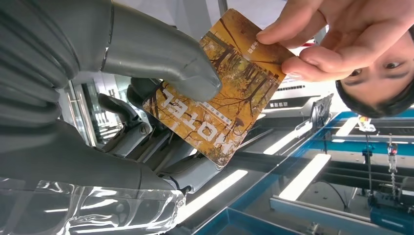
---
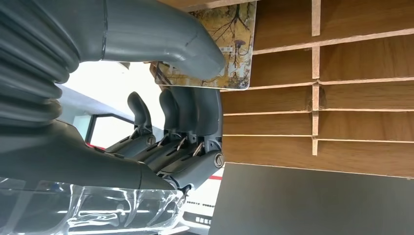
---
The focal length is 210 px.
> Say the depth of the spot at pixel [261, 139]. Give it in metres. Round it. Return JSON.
{"value_m": 0.2}
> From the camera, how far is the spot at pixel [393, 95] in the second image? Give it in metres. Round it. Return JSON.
{"value_m": 0.1}
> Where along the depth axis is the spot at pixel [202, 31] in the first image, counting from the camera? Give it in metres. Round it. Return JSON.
{"value_m": 1.4}
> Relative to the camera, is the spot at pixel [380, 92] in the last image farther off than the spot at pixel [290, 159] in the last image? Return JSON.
{"value": false}
